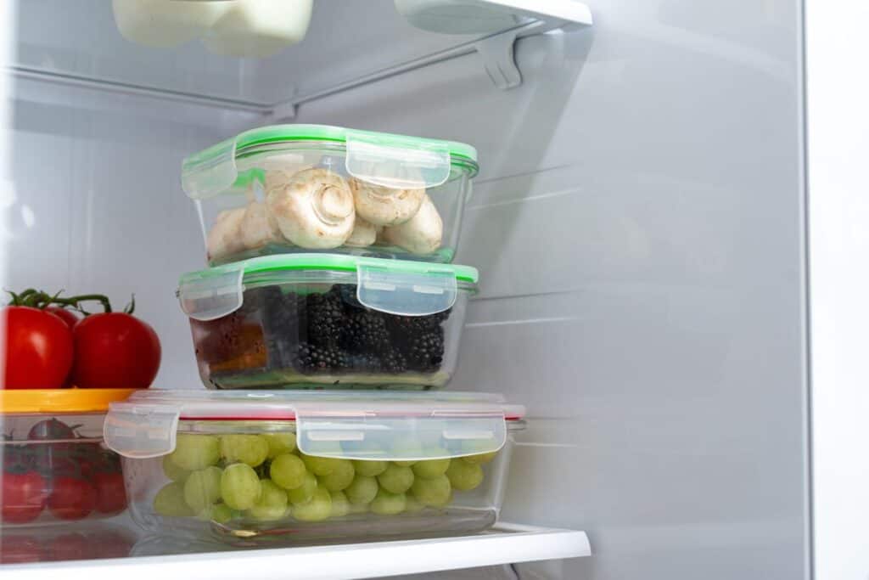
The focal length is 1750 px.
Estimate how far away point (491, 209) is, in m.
1.126
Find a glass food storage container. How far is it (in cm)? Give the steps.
Pixel: (314, 464)
Edges: (122, 460), (508, 460)
Size in the image = 508 - 122 = 386 px
Physical size ≈ 21.3 cm
Distance = focal length × physical size / size in the image = 1750 × 21.3 / 386 = 96.6 cm
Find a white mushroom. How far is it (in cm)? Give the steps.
Pixel: (314, 209)
Edges: (268, 191), (353, 223)
Size in the image = √((353 - 268)² + (223 - 191)²) = 91 px
Physical size ≈ 5.0 cm
Distance = focal length × physical size / size in the image = 1750 × 5.0 / 91 = 96.2 cm
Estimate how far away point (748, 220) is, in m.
0.948
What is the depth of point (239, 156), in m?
0.998
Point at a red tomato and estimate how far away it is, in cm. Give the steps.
Pixel: (114, 352)
Edges: (75, 350), (159, 355)
Size in the image = √((159 - 75)² + (355 - 350)²) = 84 px
Physical size ≈ 5.3 cm
Distance = focal length × physical size / size in the image = 1750 × 5.3 / 84 = 110.4 cm
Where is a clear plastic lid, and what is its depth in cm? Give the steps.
Pixel: (322, 421)
Edges: (107, 418), (517, 425)
Size in the image = √((517 - 107)² + (425 - 418)²) = 410 px
Physical size ≈ 22.8 cm
Distance = focal length × physical size / size in the image = 1750 × 22.8 / 410 = 97.3 cm
